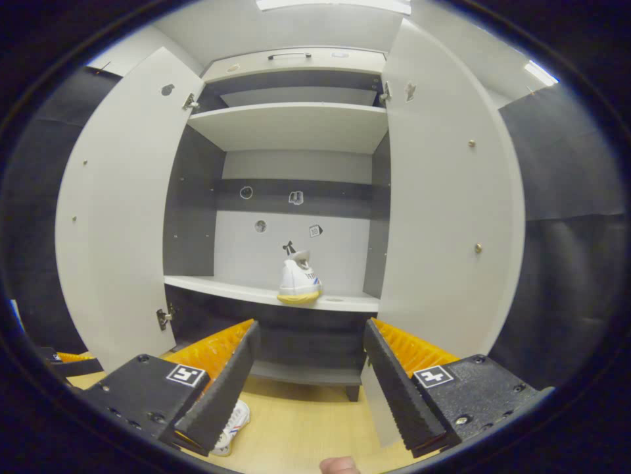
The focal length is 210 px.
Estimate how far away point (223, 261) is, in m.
0.657
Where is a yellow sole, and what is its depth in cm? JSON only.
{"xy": [304, 298], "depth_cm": 30.8}
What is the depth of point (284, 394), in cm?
40.6
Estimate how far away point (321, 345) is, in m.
0.507
